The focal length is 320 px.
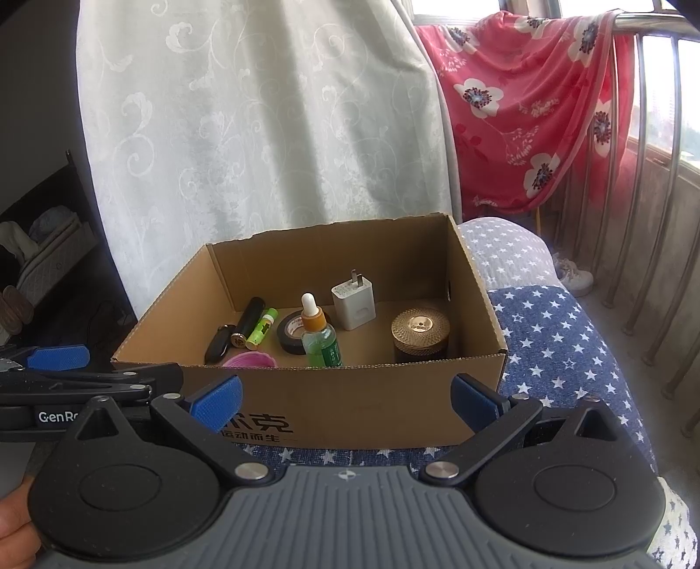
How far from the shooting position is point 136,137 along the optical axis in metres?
0.44

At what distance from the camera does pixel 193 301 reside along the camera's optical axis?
38.9 cm

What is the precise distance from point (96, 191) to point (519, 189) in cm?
135.6

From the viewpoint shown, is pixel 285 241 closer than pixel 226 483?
No

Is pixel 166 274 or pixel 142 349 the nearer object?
pixel 142 349

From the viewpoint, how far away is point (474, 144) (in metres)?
1.09

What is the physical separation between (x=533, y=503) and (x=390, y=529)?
2.6cm

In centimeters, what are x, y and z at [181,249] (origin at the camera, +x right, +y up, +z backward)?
(-37.5, 10.8, -61.5)

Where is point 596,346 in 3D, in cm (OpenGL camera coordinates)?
(31.9, -6.2, -33.6)

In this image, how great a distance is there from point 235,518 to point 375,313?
1.264 ft

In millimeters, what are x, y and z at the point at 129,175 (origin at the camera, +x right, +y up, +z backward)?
(-414, 228, -449)

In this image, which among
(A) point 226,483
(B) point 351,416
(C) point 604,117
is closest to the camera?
(A) point 226,483

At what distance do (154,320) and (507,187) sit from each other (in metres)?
1.27

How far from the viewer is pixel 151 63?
39.3 cm

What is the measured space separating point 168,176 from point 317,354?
19.45 inches

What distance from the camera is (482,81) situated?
1015 millimetres

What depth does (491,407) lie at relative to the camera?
91mm

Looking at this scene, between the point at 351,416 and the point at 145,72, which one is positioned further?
the point at 145,72

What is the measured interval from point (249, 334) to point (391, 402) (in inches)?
10.05

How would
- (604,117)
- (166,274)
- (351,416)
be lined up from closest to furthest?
(351,416) < (166,274) < (604,117)

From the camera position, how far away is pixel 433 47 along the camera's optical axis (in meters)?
1.06

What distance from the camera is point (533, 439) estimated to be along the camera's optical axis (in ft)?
0.24

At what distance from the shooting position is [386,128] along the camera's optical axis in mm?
1060
